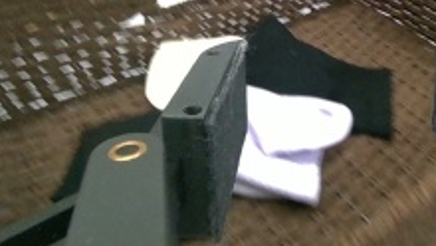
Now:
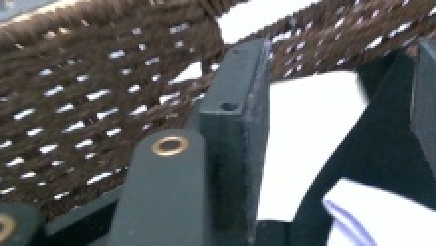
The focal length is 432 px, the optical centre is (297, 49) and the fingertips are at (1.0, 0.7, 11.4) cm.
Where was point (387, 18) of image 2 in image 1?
[268, 8]
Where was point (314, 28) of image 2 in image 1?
[217, 6]
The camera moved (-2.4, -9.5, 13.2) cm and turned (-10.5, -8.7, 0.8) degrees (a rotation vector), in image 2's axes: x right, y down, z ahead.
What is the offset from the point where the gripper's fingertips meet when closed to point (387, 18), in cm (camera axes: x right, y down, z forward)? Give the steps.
Match in image 1: (268, 8)
Lens distortion: small
Corrected for the turn = (268, 8) rotated by (10.5, 8.7, -0.8) degrees = (333, -75)
Shift in y = -75 - 18 = -93 px
Pixels from centre = -75 - 49 = -124 px
Depth = (focal length * move down - pixels from centre * move ahead) / shift = (432 * (-9.5) - (-124) * 13.2) / (-93) = (-4104 - (-1636.8)) / (-93) = -2467.2 / (-93) = 26.5 cm
Right of the camera = (x - centre x) * depth / focal length = (387 - 297) * 26.5 / 432 = 5.5 cm
Down from the camera = (y - centre y) * depth / focal length = (18 - 49) * 26.5 / 432 = -1.9 cm
From the fingertips = (right, down, depth) - fingertips = (5.5, -1.9, 26.5) - (1.0, 0.7, 11.4) = (4.5, -2.6, 15.1) cm
Would closing now pinch that exact spot? no
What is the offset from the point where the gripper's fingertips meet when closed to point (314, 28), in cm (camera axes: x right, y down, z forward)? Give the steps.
Match in image 1: (217, 6)
Lens distortion: small
Corrected for the turn = (217, 6) rotated by (10.5, 8.7, -0.8) degrees = (281, -74)
Shift in y = -74 - 28 = -102 px
Pixels from centre = -74 - 49 = -123 px
Depth = (focal length * move down - pixels from centre * move ahead) / shift = (432 * (-9.5) - (-123) * 13.2) / (-102) = (-4104 - (-1623.6)) / (-102) = -2480.4 / (-102) = 24.3 cm
Right of the camera = (x - centre x) * depth / focal length = (314 - 297) * 24.3 / 432 = 1.0 cm
Down from the camera = (y - centre y) * depth / focal length = (28 - 49) * 24.3 / 432 = -1.2 cm
From the fingertips = (right, down, depth) - fingertips = (1.0, -1.2, 24.3) - (1.0, 0.7, 11.4) = (0.0, -1.9, 12.9) cm
Would closing now pinch that exact spot? no
